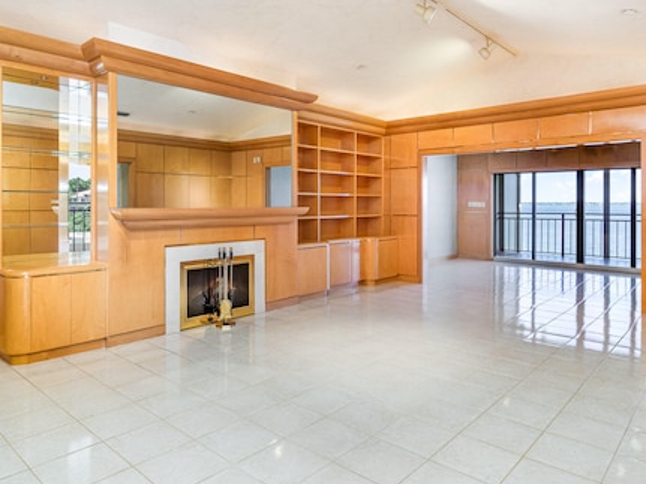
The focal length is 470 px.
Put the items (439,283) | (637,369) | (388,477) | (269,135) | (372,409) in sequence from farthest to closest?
(439,283)
(269,135)
(637,369)
(372,409)
(388,477)

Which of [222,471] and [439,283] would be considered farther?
[439,283]

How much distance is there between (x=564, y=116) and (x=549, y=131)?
0.89 feet

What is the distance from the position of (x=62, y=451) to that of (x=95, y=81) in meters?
3.47

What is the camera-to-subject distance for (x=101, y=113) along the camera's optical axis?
4.58 metres

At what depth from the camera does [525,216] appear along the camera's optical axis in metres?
11.5

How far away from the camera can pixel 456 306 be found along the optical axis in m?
6.40

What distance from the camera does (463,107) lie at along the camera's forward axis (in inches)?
294

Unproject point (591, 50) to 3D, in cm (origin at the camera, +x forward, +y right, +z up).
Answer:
(585, 342, 245)

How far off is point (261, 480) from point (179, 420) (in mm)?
896

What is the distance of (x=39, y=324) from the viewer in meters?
4.15

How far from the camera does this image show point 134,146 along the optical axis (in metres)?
4.64

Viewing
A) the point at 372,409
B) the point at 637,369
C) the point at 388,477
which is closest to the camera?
the point at 388,477

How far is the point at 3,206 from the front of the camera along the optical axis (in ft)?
14.2

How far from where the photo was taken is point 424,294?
7291 millimetres

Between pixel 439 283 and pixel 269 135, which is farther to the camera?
pixel 439 283

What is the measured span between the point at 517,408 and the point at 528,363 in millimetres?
1019

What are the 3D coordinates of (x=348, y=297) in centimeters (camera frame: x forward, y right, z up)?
(710, 38, -82)

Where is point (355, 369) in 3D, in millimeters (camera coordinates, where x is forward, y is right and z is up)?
(3969, 276, -1052)

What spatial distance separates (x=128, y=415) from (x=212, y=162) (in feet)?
9.82

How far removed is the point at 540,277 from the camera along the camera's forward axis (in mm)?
8718

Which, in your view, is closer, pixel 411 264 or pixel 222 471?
pixel 222 471

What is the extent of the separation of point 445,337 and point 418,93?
180 inches
